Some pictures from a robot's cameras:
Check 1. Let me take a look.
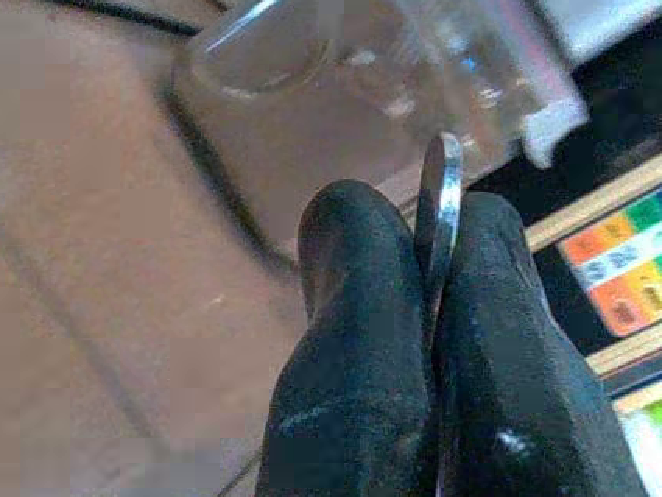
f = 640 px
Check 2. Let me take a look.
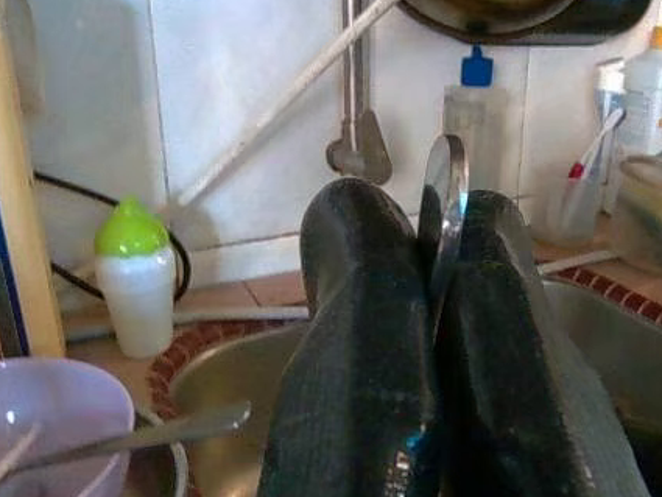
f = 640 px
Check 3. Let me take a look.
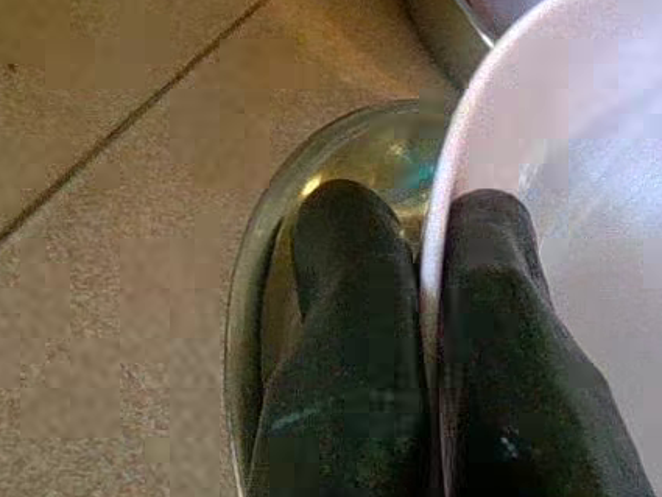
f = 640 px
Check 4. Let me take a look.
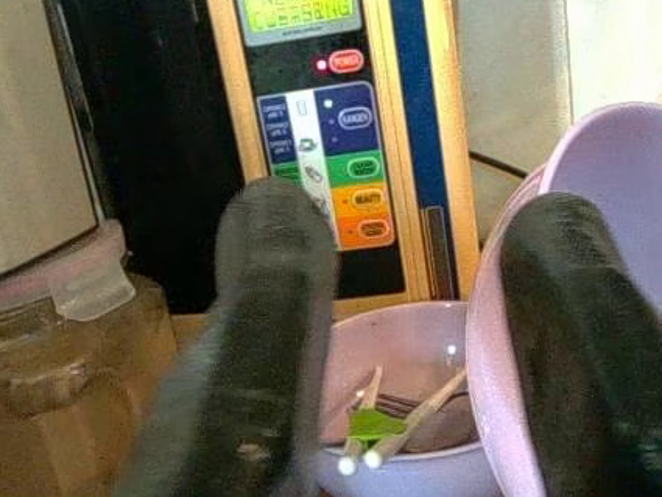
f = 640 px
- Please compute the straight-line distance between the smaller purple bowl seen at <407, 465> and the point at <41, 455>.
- 6.4 inches.
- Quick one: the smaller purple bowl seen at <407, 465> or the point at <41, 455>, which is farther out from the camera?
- The point at <41, 455>.
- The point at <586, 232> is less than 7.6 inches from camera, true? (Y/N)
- Y.
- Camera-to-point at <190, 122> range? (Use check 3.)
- 6.5 inches.
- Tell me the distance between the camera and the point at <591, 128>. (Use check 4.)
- 6.0 inches.
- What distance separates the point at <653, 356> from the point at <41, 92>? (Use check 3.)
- 5.8 inches.
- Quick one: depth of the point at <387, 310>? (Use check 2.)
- 2.6 inches.
